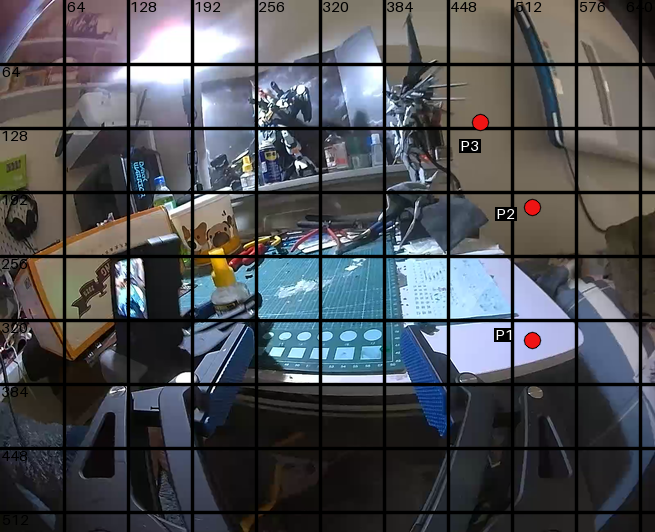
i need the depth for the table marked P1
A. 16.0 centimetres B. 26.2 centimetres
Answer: A.
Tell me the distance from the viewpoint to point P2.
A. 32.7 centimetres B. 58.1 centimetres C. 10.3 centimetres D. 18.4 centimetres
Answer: B.
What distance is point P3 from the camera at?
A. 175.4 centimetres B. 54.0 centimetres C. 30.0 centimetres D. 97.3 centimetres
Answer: B.
